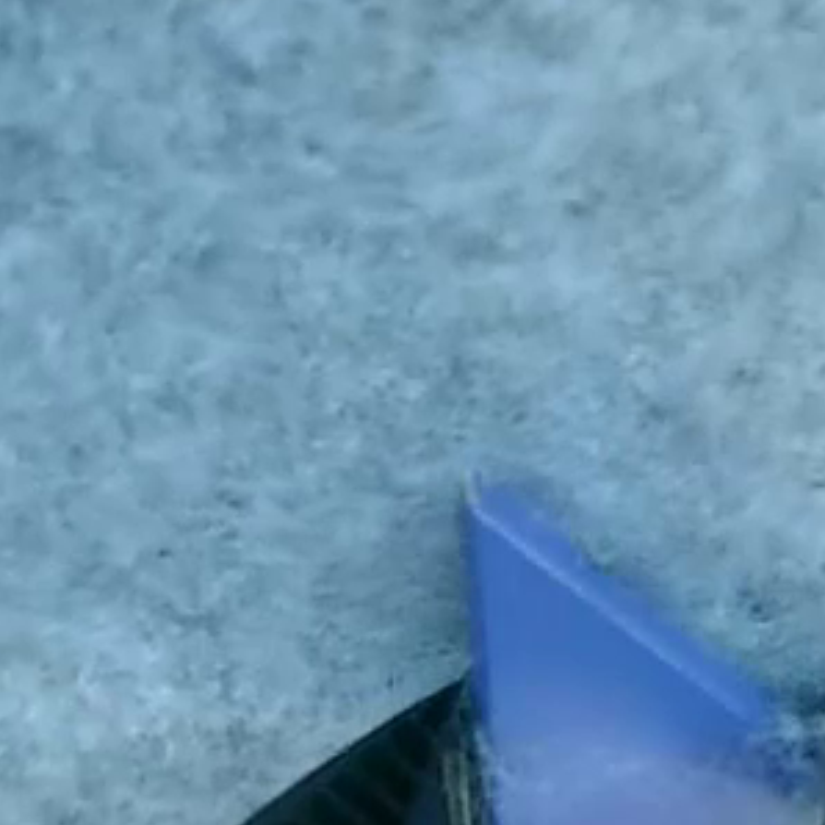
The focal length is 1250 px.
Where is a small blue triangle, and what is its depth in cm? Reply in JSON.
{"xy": [640, 779], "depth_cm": 11.5}
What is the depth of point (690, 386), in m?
0.104
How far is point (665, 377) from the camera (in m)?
0.104
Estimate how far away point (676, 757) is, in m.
0.114
